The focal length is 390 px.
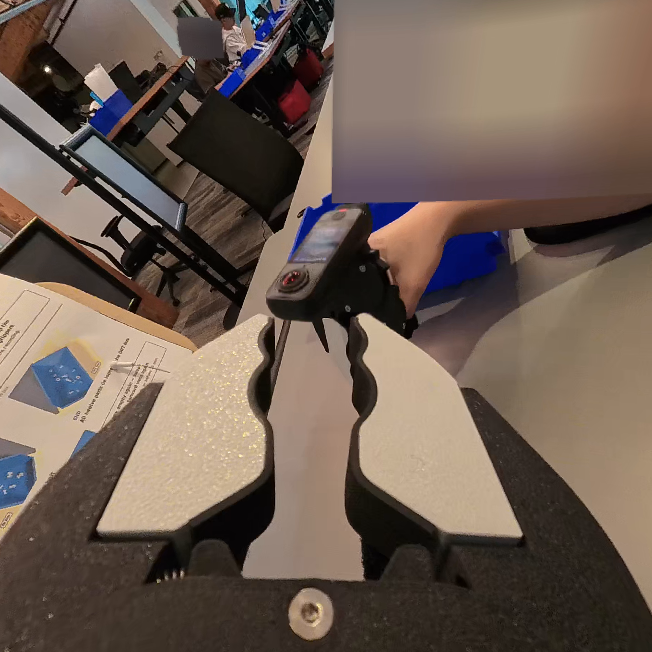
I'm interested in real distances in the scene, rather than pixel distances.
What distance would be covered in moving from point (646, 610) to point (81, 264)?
1.166 m

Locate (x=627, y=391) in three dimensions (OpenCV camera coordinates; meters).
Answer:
(0.241, 0.053, 0.316)

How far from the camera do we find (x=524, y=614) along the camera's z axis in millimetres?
53

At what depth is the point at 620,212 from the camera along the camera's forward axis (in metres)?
0.393

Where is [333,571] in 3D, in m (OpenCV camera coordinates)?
(0.005, 0.242, 0.370)

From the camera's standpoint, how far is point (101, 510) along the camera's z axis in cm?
6.3

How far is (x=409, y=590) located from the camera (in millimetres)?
51

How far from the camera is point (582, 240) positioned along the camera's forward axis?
0.429 metres

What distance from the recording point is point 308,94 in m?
5.054

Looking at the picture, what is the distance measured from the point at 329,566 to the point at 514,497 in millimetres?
371

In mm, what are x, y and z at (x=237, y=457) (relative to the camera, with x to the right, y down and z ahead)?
(-18, 26, 74)

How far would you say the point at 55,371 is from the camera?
423mm

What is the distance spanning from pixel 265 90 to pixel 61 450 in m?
4.885

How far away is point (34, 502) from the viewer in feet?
0.209

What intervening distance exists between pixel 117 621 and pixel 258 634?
1.8 centimetres

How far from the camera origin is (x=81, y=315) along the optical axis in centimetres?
47.0

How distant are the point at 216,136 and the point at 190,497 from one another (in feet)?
5.473

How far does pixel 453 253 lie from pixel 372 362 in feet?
1.272
